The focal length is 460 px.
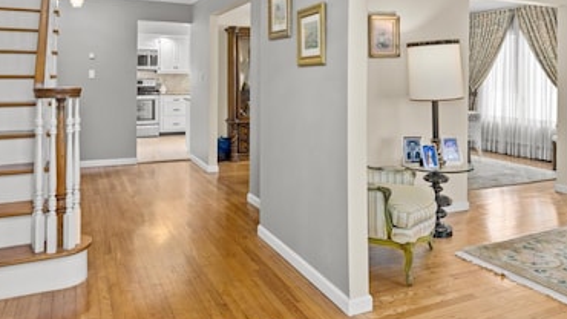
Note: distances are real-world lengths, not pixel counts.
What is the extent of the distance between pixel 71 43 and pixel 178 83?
538cm

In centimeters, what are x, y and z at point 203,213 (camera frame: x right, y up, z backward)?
(-78, -52, -450)

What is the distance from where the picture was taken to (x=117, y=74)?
678cm

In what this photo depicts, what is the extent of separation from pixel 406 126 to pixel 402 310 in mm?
2133

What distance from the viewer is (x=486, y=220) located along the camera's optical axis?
170 inches

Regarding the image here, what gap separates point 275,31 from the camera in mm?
3345

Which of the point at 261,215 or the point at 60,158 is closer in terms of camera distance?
the point at 60,158

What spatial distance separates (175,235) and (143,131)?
25.5 ft

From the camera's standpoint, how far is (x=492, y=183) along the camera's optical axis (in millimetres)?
5880

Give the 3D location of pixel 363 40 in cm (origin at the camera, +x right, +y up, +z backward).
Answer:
(45, 66, -249)

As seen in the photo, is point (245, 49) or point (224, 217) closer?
point (224, 217)

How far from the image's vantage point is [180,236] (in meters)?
3.81

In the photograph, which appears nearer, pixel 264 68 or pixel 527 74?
pixel 264 68

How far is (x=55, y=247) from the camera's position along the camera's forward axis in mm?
2797

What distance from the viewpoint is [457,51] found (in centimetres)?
377

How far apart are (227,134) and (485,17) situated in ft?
16.7

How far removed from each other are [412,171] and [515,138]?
5.16m

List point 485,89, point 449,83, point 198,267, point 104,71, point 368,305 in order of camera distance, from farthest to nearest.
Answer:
point 485,89 → point 104,71 → point 449,83 → point 198,267 → point 368,305

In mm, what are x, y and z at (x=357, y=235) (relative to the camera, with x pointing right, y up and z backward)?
(418, -418, -2598)

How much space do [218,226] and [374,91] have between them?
1.86 m

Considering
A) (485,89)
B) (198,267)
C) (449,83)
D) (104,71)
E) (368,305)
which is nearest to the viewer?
(368,305)

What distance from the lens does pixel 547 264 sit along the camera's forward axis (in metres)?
3.25

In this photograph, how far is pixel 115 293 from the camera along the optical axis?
2.77m
